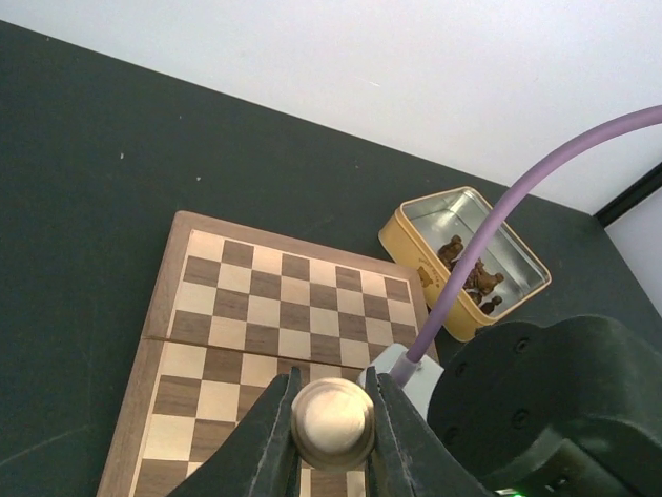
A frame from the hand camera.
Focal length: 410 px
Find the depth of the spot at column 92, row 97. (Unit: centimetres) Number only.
50.3
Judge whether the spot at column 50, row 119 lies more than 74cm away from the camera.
no
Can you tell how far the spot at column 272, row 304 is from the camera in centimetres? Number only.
39.2
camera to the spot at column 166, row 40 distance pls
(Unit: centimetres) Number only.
57.5
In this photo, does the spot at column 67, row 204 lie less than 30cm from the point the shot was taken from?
no
